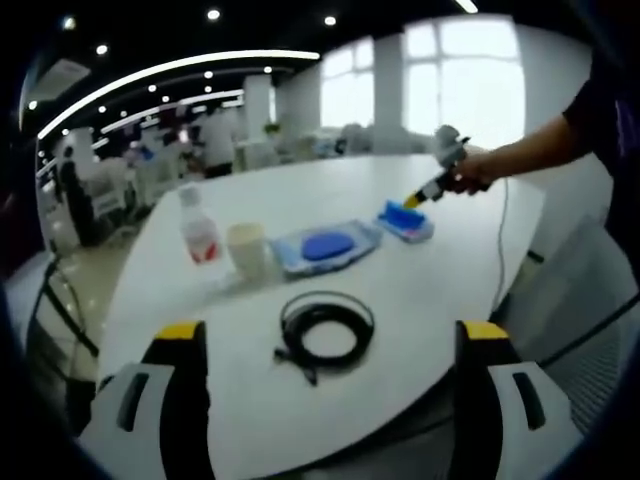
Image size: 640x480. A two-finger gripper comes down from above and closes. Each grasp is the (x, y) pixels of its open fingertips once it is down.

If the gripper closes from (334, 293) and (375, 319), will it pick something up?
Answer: No

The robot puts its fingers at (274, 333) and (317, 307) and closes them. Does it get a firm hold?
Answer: No

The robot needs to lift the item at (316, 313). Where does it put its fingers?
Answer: [[301, 300], [318, 324]]

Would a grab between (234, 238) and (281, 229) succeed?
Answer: No

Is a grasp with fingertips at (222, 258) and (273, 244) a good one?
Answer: Yes

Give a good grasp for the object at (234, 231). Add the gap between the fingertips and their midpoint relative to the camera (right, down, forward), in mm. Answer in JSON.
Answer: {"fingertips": [[223, 255], [272, 243]], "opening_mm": 86, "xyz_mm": [-133, 23, 334]}

